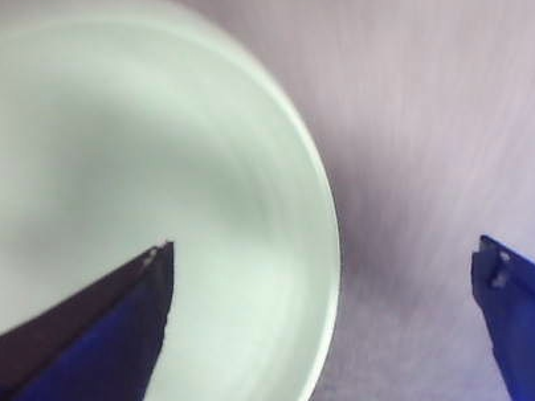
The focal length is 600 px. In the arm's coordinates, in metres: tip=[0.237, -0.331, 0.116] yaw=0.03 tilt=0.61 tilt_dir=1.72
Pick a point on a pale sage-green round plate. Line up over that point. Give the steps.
Pale sage-green round plate: at (81, 123)
Where the gripper would land: (348, 272)
Error right in the image: about -0.108 m
Error up in the image: about 0.061 m
Image right, in the arm's axes = (cos(yaw), sin(yaw)) = (cos(0.03), sin(0.03)) = (1.000, 0.030)
Image up, in the arm's axes = (-sin(yaw), cos(yaw)) = (-0.030, 1.000)
Move = error right * image right + error up * image up = -0.108 * (1.000, 0.030) + 0.061 * (-0.030, 1.000) = (-0.110, 0.058) m
New position = tip + move = (0.237, -0.331) + (-0.110, 0.058) = (0.127, -0.273) m
Distance to move = sqrt((-0.110)^2 + 0.058^2) = 0.124 m
Lined up before the move (within 0.02 m)? 0.124 >= 0.02, so no
